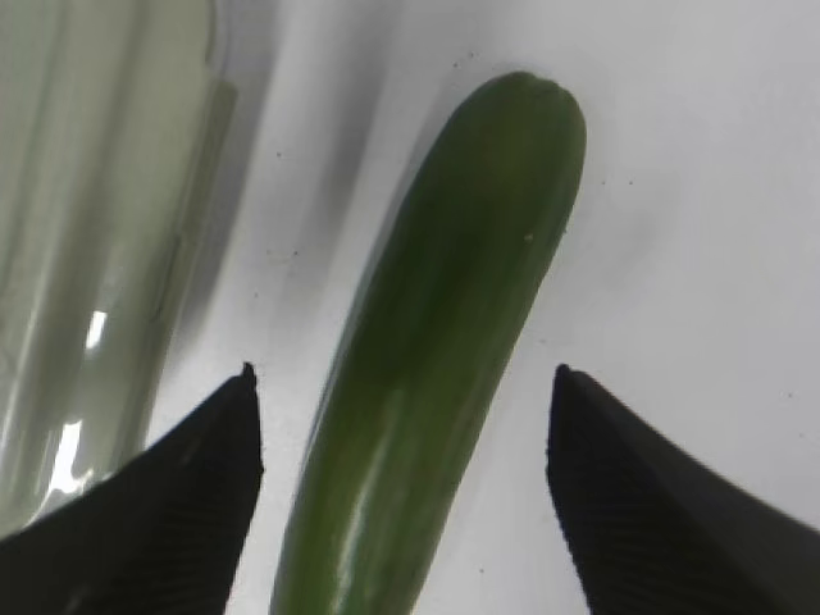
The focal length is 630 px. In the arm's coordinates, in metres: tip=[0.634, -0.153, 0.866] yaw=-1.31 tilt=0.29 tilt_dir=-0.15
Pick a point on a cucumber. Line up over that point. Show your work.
Cucumber: at (449, 333)
Where the gripper would land: (392, 376)
Gap right in the image ≈ 0.014 m
Gap up in the image ≈ 0.009 m
Image right, in the arm's axes = (cos(yaw), sin(yaw)) = (cos(-1.31), sin(-1.31)) = (0.258, -0.966)
Image up, in the arm's axes = (-sin(yaw), cos(yaw)) = (0.966, 0.258)
Move = gap right · image right + gap up · image up = 0.014 · (0.258, -0.966) + 0.009 · (0.966, 0.258) = (0.012, -0.011) m
Goal = tip + move = (0.634, -0.153) + (0.012, -0.011) = (0.646, -0.164) m
Distance to move = √(0.012² + (-0.011)²) = 0.016 m
Lined up to begin with (within 0.02 m)? 0.016 < 0.02, so yes
